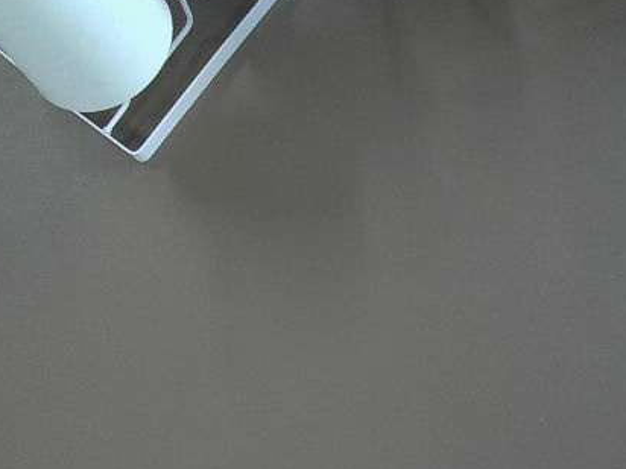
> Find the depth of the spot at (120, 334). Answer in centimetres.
39.6 centimetres
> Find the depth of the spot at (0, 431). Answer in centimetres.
39.3 centimetres
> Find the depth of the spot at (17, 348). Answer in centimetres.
40.3 centimetres
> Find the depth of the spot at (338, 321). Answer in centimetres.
38.1 centimetres
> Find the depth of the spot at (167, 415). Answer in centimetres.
38.2 centimetres
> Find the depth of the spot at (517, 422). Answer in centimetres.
35.6 centimetres
